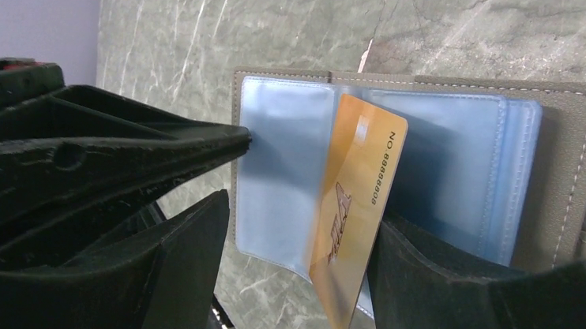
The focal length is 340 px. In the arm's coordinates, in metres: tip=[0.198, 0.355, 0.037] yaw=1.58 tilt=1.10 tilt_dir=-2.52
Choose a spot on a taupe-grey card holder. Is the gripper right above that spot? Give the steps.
Taupe-grey card holder: at (577, 103)
Spot straight below the gripper: (293, 199)
Gap right in the image: about 0.093 m
Gap up in the image: about 0.036 m
Image right, in the arm's axes = (cos(yaw), sin(yaw)) = (cos(1.58), sin(1.58)) = (-0.009, 1.000)
Image up, in the arm's axes = (-sin(yaw), cos(yaw)) = (-1.000, -0.009)
Move = gap right * image right + gap up * image up = 0.093 * (-0.009, 1.000) + 0.036 * (-1.000, -0.009) = (-0.037, 0.093) m
Target = tip + move = (0.198, 0.355) + (-0.037, 0.093) = (0.161, 0.448) m
Distance to move = sqrt((-0.037)^2 + 0.093^2) = 0.100 m
Lined up (within 0.02 m)? 0.100 >= 0.02, so no
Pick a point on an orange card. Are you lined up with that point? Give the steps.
Orange card: at (368, 128)
Spot straight below the gripper: (293, 199)
Gap right in the image: about 0.040 m
Gap up in the image: about 0.030 m
Image right, in the arm's axes = (cos(yaw), sin(yaw)) = (cos(1.58), sin(1.58)) = (-0.009, 1.000)
Image up, in the arm's axes = (-sin(yaw), cos(yaw)) = (-1.000, -0.009)
Move = gap right * image right + gap up * image up = 0.040 * (-0.009, 1.000) + 0.030 * (-1.000, -0.009) = (-0.030, 0.040) m
Target = tip + move = (0.198, 0.355) + (-0.030, 0.040) = (0.168, 0.395) m
Distance to move = sqrt((-0.030)^2 + 0.040^2) = 0.050 m
Lined up (within 0.02 m)? 0.050 >= 0.02, so no
